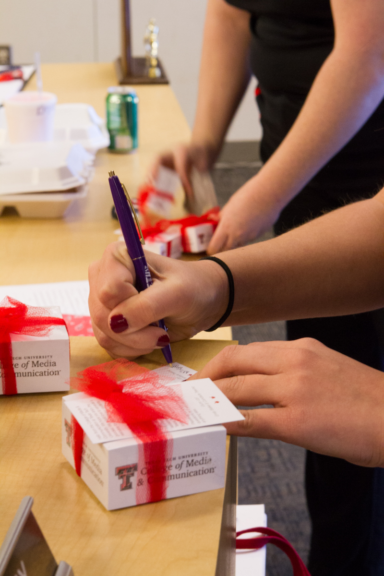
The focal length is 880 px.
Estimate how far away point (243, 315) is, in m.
0.802
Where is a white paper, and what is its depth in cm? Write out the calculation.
Position in the image: (190, 393)
Opposite edges: (77, 419), (232, 403)
Apparent span = sqrt((232 - 77)^2 + (419 - 403)^2) = 156 px
True span ≈ 10.2 cm
Distance = focal length * true span / apparent span = 880 * 10.2 / 156 = 57.5 cm
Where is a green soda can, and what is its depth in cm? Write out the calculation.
Position in the image: (122, 118)
Opposite edges: (121, 86), (123, 153)
Apparent span = sqrt((123 - 121)^2 + (153 - 86)^2) = 67 px
True span ≈ 10.7 cm
Distance = focal length * true span / apparent span = 880 * 10.7 / 67 = 140.5 cm
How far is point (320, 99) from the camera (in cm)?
96.4
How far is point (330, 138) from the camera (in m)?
0.972
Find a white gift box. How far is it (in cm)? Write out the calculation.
Position in the image: (127, 452)
Opposite edges: (66, 459), (243, 417)
Apparent span = sqrt((243 - 66)^2 + (459 - 417)^2) = 182 px
True span ≈ 11.5 cm
Distance = focal length * true span / apparent span = 880 * 11.5 / 182 = 55.6 cm
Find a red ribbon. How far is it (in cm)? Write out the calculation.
Position in the image: (136, 412)
Opposite edges: (109, 363), (165, 496)
Apparent span = sqrt((165 - 109)^2 + (496 - 363)^2) = 144 px
True span ≈ 9.6 cm
Distance = focal length * true span / apparent span = 880 * 9.6 / 144 = 58.7 cm
